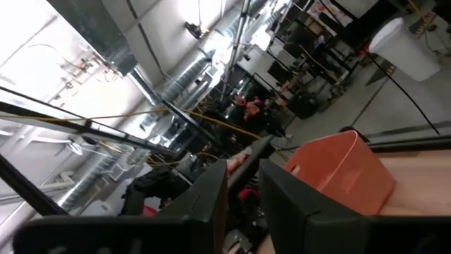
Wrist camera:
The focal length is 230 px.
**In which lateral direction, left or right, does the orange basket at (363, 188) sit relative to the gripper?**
Looks like right.

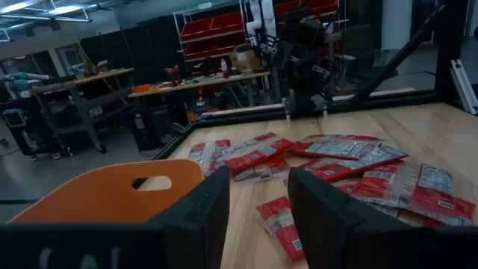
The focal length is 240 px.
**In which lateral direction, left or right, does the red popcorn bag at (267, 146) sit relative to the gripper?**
Looks like right.

